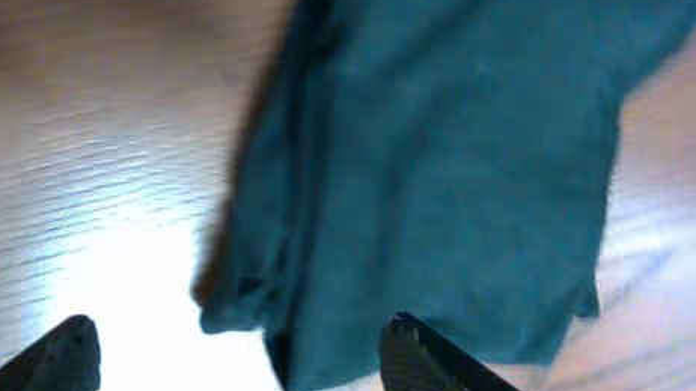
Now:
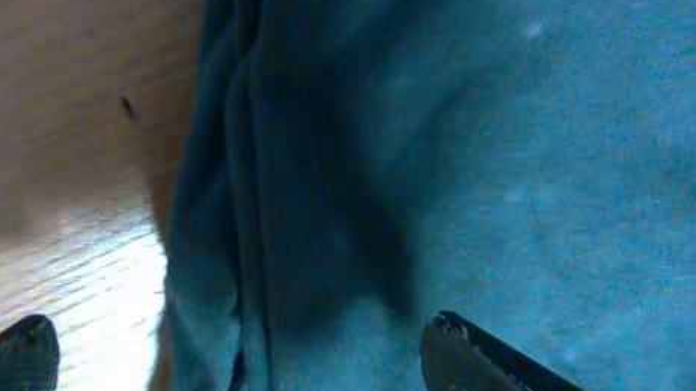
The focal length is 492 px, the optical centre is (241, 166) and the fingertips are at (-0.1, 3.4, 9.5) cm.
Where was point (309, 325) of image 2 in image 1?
[336, 232]
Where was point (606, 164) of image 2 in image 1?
[514, 159]
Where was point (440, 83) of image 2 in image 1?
[431, 96]
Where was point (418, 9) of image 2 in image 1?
[426, 46]
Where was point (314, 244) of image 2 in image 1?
[343, 184]
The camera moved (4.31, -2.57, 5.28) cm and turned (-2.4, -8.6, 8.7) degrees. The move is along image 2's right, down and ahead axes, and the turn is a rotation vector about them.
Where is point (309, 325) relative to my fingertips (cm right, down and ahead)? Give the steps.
In image 1: (336, 232)
Lens distortion: small
Corrected for the turn = (336, 232) rotated by (2.4, 8.6, -8.7) degrees = (422, 192)
Shift in y = 192 - 325 = -133 px
Pixels from centre = 192 - 166 = 26 px
Depth = (focal length · move down - pixels from centre · move ahead) / shift = (492 · (-2.57) - 26 · 5.28) / (-133) = (-1264.44 - 137.28) / (-133) = -1401.72 / (-133) = 10.5 cm
Right of the camera = (x - centre x) · depth / focal length = (309 - 241) · 10.5 / 492 = 1.5 cm
Down from the camera = (y - centre y) · depth / focal length = (325 - 166) · 10.5 / 492 = 3.4 cm
From the fingertips = (right, down, depth) - fingertips = (1.5, 3.4, 10.5) - (-0.1, 3.4, 9.5) = (1.6, 0.0, 1.0) cm
Is that point where the fingertips would close? maybe
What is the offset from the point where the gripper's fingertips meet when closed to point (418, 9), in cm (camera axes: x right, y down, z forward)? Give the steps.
In image 1: (426, 46)
Lens distortion: small
Corrected for the turn = (426, 46) rotated by (2.4, 8.6, -8.7) degrees = (494, -20)
Shift in x = 494 - 418 = 76 px
Pixels from centre = 494 - 241 = 253 px
Depth = (focal length · move right - pixels from centre · move ahead) / shift = (492 · 4.31 - 253 · 5.28) / 76 = (2120.52 - 1335.84) / 76 = 784.68 / 76 = 10.3 cm
Right of the camera = (x - centre x) · depth / focal length = (418 - 241) · 10.3 / 492 = 3.7 cm
Down from the camera = (y - centre y) · depth / focal length = (9 - 166) · 10.3 / 492 = -3.3 cm
From the fingertips = (right, down, depth) - fingertips = (3.7, -3.3, 10.3) - (-0.1, 3.4, 9.5) = (3.8, -6.7, 0.8) cm
Is that point where the fingertips would close? no
